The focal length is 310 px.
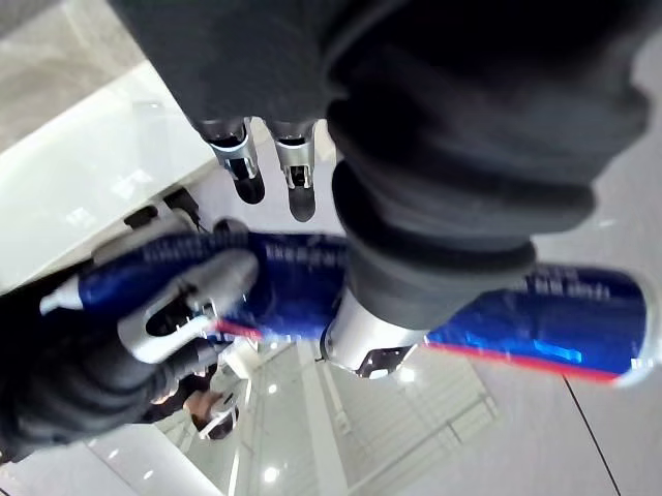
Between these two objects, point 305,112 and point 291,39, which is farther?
point 305,112

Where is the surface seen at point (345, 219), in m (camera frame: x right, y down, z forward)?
(0.002, -0.009, 0.074)

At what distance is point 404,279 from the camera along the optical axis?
0.077 m

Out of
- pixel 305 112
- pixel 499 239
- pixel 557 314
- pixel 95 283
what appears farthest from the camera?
pixel 95 283

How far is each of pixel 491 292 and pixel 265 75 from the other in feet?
0.399

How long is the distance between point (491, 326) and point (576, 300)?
1.39 inches

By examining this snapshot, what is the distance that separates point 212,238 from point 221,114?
8.9 cm

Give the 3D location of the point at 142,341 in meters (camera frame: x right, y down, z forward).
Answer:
(-0.080, 0.033, 0.127)

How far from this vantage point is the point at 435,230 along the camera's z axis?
0.064 m

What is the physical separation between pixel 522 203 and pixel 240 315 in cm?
14.4

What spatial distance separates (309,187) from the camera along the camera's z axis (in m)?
0.190

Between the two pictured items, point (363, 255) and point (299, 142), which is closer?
point (363, 255)

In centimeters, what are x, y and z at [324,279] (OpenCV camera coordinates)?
(-0.8, 1.0, 15.7)

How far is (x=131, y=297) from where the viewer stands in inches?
6.68

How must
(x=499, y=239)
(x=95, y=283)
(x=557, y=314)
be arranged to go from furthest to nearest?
(x=95, y=283) > (x=557, y=314) > (x=499, y=239)

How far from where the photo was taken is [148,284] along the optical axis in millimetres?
169

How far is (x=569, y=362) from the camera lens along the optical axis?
0.132 m

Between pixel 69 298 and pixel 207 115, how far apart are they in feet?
0.481

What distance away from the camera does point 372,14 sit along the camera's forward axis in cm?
5.0

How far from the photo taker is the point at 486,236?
64mm

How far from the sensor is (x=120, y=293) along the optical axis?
0.170 m

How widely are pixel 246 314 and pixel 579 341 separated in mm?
152

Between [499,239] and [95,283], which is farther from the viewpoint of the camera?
[95,283]
